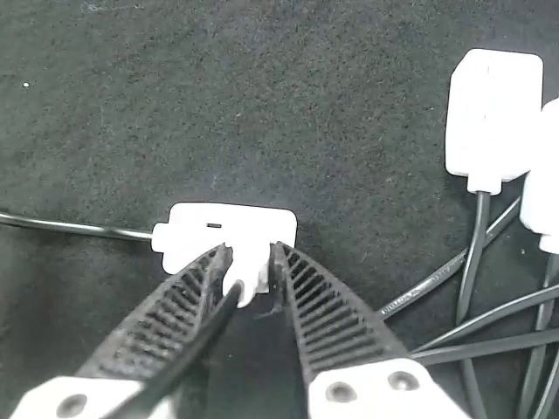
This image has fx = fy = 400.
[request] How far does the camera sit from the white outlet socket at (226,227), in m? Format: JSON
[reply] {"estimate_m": 0.142}
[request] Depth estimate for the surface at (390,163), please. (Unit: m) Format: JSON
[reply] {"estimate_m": 0.167}
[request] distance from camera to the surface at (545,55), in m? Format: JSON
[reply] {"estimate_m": 0.171}
